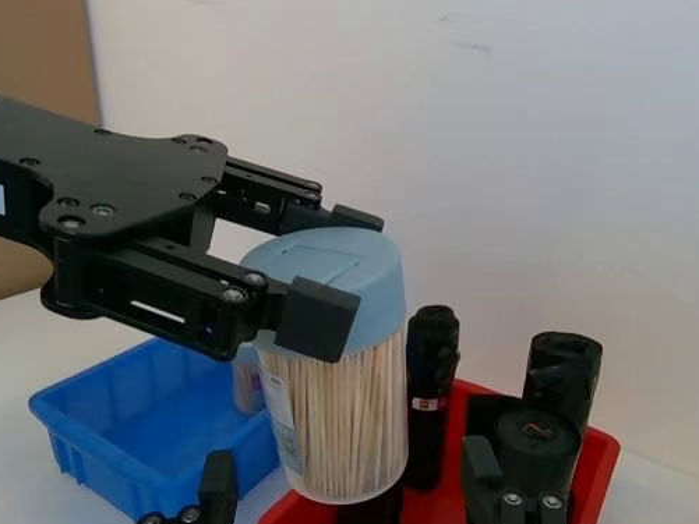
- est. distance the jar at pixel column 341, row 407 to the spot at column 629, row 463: 18.0 inches
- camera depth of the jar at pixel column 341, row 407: 6.3 inches
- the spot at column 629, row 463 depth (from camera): 19.8 inches
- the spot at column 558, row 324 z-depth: 20.7 inches
